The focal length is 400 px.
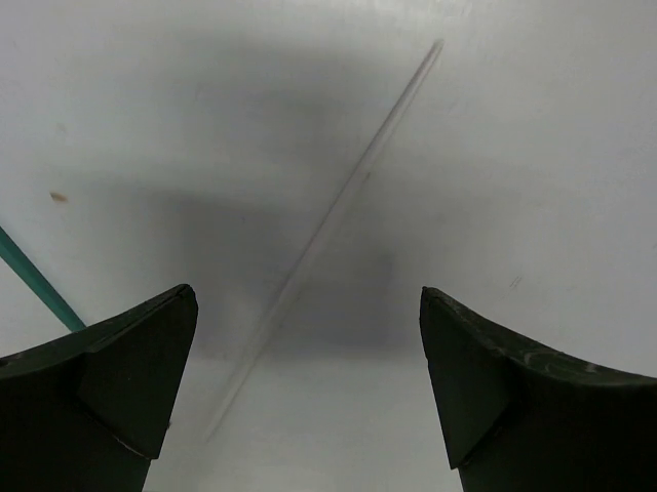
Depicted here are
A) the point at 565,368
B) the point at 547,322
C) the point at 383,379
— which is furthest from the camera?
the point at 383,379

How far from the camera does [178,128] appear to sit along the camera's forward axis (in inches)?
5.88

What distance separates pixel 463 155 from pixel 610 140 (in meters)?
0.053

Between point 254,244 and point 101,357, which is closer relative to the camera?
point 101,357

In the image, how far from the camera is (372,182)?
15.7 cm

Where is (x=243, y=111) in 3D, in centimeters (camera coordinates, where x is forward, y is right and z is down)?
(14.6, -2.8, -5.0)

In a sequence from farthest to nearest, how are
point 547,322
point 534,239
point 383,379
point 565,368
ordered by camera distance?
point 383,379, point 547,322, point 534,239, point 565,368

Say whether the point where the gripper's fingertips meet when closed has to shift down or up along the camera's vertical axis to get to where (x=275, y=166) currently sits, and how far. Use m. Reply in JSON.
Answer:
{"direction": "up", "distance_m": 0.049}

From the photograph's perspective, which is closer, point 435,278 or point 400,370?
point 435,278

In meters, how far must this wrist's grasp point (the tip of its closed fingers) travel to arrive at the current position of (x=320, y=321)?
0.046

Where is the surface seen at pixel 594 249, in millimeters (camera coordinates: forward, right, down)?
(168, 116, 0)

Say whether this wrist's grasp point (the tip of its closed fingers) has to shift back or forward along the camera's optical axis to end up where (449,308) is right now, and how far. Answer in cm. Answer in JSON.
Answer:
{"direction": "back", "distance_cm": 3.2}

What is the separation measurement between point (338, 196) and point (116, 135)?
0.088 m

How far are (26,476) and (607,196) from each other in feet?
0.641

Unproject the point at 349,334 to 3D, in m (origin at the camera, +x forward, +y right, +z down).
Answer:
(0.195, 0.014, 0.041)

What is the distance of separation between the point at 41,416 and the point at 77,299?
0.456 feet

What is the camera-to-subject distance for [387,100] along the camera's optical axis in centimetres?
14.2

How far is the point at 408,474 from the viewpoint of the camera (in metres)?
0.249

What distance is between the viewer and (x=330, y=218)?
0.543ft

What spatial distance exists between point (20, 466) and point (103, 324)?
0.041 metres

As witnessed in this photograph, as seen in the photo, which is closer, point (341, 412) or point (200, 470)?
point (341, 412)

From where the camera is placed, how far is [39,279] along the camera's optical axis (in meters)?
0.185

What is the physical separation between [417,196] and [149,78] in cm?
10.8

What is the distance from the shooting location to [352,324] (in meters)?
0.192

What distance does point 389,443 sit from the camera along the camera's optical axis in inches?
9.24

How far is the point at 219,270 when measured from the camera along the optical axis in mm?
179

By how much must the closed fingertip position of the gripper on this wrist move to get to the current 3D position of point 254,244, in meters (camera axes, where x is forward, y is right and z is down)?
(0.023, -0.023, -0.019)
